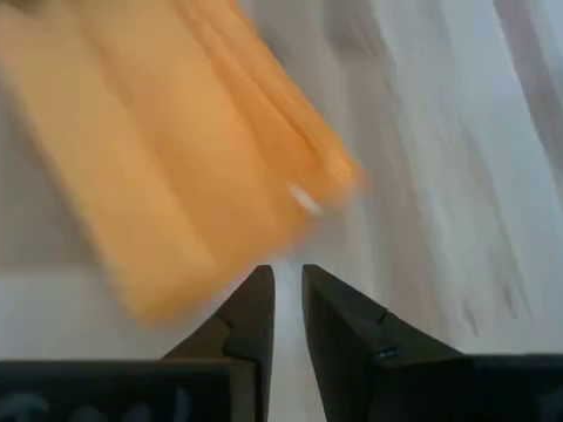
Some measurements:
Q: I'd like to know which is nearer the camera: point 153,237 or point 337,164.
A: point 153,237
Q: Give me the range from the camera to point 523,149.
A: approximately 9.7 in
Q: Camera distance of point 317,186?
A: approximately 7.5 in
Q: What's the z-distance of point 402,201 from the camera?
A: approximately 8.3 in
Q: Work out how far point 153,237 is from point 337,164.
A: approximately 3.8 in
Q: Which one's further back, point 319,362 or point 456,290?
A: point 456,290
